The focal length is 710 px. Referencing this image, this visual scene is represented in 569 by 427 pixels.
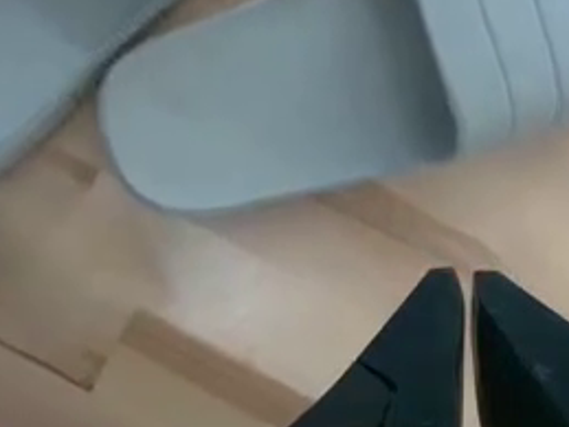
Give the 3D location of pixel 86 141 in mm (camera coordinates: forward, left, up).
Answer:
(334, 85, 32)

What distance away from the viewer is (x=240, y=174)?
305mm

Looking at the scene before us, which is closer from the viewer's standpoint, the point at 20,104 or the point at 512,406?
the point at 512,406

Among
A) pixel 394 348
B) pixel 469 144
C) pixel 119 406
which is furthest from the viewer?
pixel 119 406

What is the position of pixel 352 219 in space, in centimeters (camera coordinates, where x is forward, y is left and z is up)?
(32.9, -3.2, -0.2)

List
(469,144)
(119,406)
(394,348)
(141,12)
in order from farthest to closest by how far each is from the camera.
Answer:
(119,406)
(141,12)
(469,144)
(394,348)

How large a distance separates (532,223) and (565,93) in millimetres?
72

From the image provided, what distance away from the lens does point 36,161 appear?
1.100 feet

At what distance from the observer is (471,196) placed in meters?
0.325

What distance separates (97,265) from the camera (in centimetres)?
33.7

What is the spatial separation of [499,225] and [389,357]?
0.869ft

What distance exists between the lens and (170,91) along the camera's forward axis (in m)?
0.302

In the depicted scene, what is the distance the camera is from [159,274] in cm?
33.5

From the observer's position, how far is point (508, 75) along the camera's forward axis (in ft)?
0.869

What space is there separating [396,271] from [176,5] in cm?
15.4

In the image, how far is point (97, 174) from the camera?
334mm

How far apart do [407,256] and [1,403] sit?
7.48 inches

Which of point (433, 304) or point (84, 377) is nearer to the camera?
point (433, 304)

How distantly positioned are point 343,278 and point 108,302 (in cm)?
10.4

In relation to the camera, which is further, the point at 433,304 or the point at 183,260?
the point at 183,260

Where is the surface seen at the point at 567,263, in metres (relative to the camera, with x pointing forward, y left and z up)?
(0.324, -0.134, -0.024)

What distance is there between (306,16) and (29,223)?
0.152 m

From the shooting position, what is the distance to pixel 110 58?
31.3 centimetres
